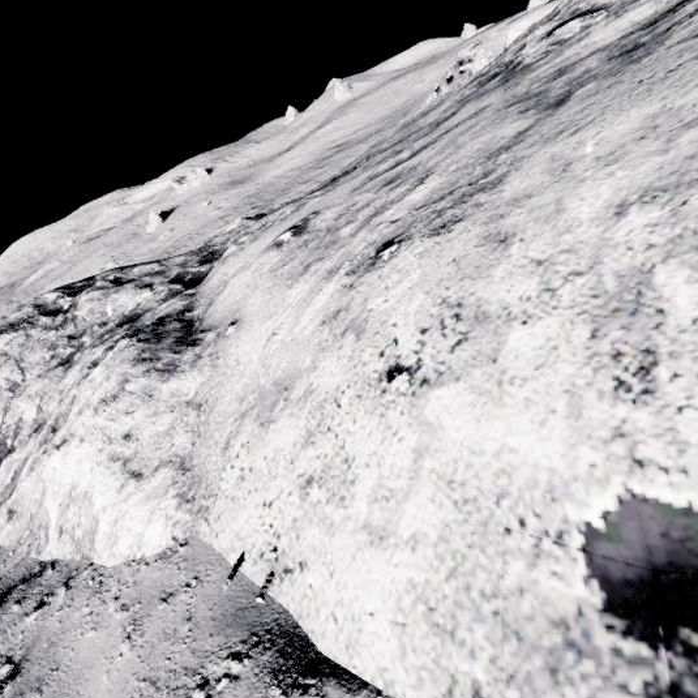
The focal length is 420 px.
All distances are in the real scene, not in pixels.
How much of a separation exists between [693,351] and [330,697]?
201 cm

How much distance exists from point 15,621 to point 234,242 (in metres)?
5.77

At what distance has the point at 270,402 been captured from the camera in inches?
126

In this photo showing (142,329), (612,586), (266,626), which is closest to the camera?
(612,586)

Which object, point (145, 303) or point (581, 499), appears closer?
point (581, 499)

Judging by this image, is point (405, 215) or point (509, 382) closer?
point (509, 382)

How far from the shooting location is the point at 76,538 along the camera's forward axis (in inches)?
141

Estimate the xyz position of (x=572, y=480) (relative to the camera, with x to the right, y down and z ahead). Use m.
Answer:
(0.84, 0.50, 1.60)

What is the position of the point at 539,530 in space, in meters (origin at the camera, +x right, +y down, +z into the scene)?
(0.73, 0.70, 1.64)

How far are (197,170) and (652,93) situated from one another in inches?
3110

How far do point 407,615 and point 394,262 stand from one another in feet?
7.17

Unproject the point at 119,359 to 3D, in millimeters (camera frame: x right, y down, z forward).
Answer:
(-2797, 120, 5036)

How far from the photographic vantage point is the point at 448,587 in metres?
1.75

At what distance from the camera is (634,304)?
177 centimetres

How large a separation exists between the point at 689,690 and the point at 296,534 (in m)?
1.72

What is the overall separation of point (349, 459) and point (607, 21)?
21.0 ft

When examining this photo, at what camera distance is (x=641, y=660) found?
4.25ft

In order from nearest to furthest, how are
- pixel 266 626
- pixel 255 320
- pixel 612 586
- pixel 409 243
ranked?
pixel 612 586 < pixel 266 626 < pixel 409 243 < pixel 255 320

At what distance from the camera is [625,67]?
122 inches

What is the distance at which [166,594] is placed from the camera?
2670mm

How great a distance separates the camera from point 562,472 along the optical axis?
1.63 meters

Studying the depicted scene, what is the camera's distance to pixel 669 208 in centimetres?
192

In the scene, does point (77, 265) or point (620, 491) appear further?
point (77, 265)
